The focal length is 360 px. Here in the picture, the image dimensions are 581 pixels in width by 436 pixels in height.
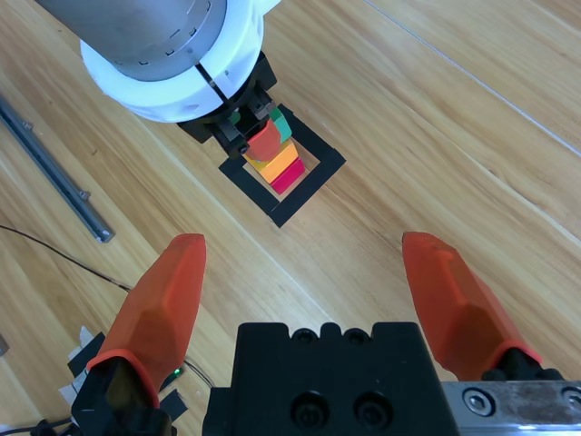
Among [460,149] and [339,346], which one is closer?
[339,346]

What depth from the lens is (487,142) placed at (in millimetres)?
359

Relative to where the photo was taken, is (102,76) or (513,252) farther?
(513,252)

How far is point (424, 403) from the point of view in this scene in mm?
67

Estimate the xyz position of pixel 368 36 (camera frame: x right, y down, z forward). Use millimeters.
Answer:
(88, -213, 399)

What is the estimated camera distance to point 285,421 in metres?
0.065

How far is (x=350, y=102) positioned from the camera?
0.391 m

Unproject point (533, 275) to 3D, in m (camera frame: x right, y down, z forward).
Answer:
(0.230, 0.047, 0.334)

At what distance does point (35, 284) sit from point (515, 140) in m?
0.562

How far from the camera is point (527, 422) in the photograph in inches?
2.73

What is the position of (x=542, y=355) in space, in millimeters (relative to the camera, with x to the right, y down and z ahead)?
(231, 119, 323)

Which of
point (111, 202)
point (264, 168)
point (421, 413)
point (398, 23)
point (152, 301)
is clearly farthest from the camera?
point (111, 202)

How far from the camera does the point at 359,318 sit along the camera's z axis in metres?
0.356

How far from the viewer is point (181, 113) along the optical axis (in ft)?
0.561

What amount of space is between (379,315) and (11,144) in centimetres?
50.9

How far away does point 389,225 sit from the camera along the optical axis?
14.34 inches

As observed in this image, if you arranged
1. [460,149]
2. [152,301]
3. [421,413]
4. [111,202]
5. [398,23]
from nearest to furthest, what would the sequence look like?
[421,413]
[152,301]
[460,149]
[398,23]
[111,202]

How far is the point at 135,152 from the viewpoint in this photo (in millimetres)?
430

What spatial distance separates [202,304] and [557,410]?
35.2 cm

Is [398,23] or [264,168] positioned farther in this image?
[398,23]

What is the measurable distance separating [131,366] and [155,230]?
351mm

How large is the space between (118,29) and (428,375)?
147 mm

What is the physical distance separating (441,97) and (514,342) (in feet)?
1.129
